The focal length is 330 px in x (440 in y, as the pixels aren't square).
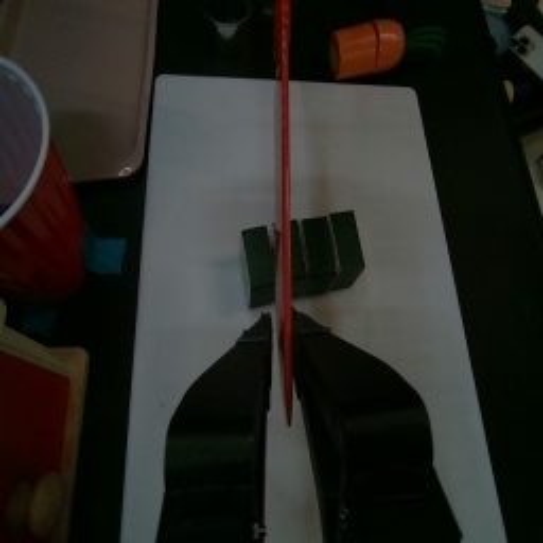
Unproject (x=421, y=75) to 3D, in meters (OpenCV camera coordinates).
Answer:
(0.154, -0.154, 0.338)

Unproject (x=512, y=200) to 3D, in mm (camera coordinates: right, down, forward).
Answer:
(217, -49, 293)

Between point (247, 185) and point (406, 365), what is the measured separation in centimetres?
17.0

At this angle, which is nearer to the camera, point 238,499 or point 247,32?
point 238,499

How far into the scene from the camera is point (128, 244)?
266 mm

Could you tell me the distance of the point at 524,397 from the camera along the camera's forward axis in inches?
9.47

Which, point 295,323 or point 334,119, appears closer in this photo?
point 295,323

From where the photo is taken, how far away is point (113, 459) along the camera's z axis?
217 millimetres

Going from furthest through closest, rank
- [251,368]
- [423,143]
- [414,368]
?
[423,143] > [414,368] > [251,368]

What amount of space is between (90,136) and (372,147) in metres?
0.260

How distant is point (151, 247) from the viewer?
267mm

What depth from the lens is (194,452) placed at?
0.070 m

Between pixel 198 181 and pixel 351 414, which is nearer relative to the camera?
pixel 351 414

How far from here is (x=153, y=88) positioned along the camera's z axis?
0.320 m

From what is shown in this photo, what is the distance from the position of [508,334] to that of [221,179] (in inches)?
9.95

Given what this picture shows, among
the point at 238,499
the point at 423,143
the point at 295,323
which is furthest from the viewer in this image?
the point at 423,143

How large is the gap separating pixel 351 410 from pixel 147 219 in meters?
0.242

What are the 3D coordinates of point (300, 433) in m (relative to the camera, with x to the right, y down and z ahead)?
(0.019, 0.084, 0.227)

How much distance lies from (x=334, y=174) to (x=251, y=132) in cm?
8.2

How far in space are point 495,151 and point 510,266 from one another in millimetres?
91

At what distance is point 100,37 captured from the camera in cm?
33.6

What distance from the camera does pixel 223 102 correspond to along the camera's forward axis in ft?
1.033

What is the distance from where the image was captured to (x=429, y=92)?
331mm
